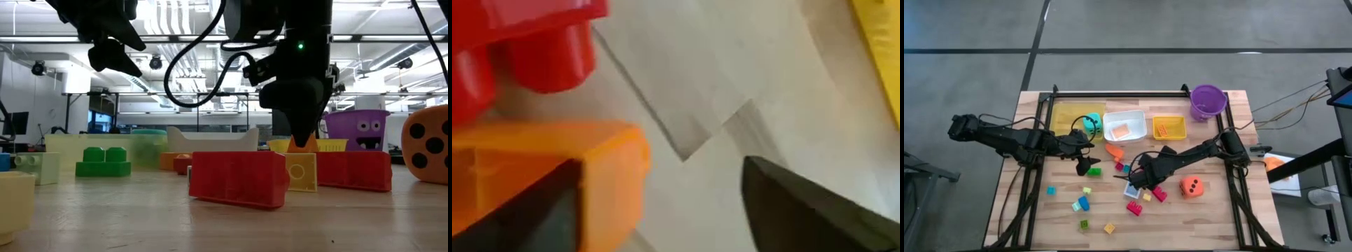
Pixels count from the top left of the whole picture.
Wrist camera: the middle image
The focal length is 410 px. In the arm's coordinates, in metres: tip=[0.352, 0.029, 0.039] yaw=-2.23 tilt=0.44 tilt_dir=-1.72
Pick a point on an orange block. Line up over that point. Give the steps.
Orange block: pixel (598, 170)
Spot straight below the gripper: (641, 160)
Error right in the picture ~ -0.020 m
Error up in the picture ~ 0.005 m (as if seen from straight overhead; perspective puts the point's pixel below the landing spot)
Picture right, in the arm's axes = (cos(yaw), sin(yaw)) = (cos(-2.23), sin(-2.23)) = (-0.612, -0.790)
Picture up, in the arm's axes = (-sin(yaw), cos(yaw)) = (0.790, -0.612)
Move = error right * picture right + error up * picture up = -0.020 * (-0.612, -0.790) + 0.005 * (0.790, -0.612) = (0.016, 0.013) m
Target = tip + move = (0.352, 0.029) + (0.016, 0.013) = (0.368, 0.042) m
Length of the move = sqrt(0.016**2 + 0.013**2) = 0.021 m
Lined up already (within 0.02 m)? 0.021 >= 0.02, so no
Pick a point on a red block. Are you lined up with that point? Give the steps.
Red block: pixel (473, 7)
Spot straight below the gripper: (641, 160)
Error right in the picture ~ -0.047 m
Error up in the picture ~ 0.044 m
Picture right, in the arm's axes = (cos(yaw), sin(yaw)) = (cos(-2.23), sin(-2.23)) = (-0.612, -0.790)
Picture up, in the arm's axes = (-sin(yaw), cos(yaw)) = (0.790, -0.612)
Move = error right * picture right + error up * picture up = -0.047 * (-0.612, -0.790) + 0.044 * (0.790, -0.612) = (0.064, 0.010) m
Target = tip + move = (0.352, 0.029) + (0.064, 0.010) = (0.416, 0.039) m
Length of the move = sqrt(0.064**2 + 0.010**2) = 0.065 m
Lined up (within 0.02 m)? 0.065 >= 0.02, so no
